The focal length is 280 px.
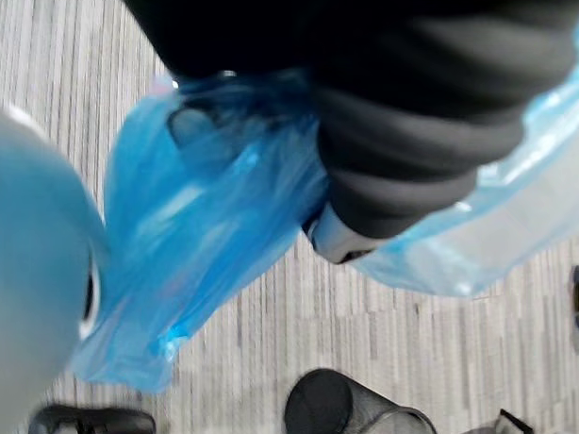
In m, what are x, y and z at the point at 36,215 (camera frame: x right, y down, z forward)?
(-0.074, 0.000, 0.086)

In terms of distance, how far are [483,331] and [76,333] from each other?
1.195m

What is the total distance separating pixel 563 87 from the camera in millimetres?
126

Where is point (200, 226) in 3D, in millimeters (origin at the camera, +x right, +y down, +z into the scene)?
(-31, 3, 100)

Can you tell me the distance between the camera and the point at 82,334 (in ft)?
0.361

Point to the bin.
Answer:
[357, 424]

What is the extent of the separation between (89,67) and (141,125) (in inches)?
23.06

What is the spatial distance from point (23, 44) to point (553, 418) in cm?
204.2

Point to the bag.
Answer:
(197, 229)

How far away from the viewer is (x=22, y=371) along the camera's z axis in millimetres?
89

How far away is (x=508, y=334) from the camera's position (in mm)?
1029

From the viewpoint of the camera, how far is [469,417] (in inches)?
34.72

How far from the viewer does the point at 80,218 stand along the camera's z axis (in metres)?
0.101

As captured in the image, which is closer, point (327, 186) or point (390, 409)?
point (327, 186)

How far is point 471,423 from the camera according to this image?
88.4 centimetres

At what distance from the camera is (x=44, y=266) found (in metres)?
0.088

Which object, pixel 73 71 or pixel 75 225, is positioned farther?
pixel 73 71

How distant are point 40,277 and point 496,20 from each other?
12.0 centimetres

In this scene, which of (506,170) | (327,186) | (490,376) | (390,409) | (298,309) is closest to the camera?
(327,186)
